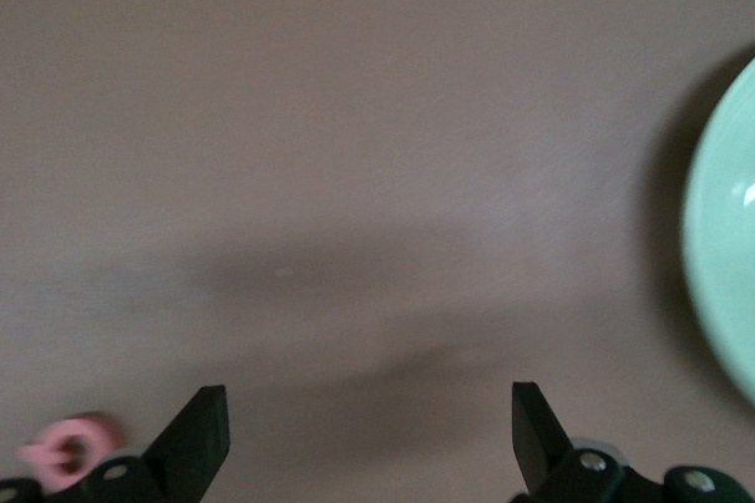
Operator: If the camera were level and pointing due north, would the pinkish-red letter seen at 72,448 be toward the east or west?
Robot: west
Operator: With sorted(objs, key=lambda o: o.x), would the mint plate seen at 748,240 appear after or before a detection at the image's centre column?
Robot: after
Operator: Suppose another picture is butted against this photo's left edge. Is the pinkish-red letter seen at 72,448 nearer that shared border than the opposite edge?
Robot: yes
